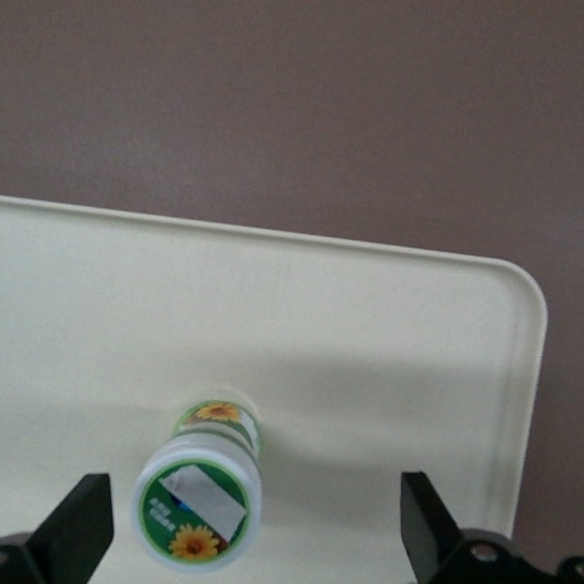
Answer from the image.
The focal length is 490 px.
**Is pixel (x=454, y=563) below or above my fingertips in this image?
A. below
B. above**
A.

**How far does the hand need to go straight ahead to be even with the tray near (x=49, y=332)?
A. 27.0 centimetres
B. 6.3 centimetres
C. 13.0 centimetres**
C.

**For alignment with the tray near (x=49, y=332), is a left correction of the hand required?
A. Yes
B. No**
A.

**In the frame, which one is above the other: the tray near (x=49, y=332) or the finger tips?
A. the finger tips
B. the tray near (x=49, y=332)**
B.

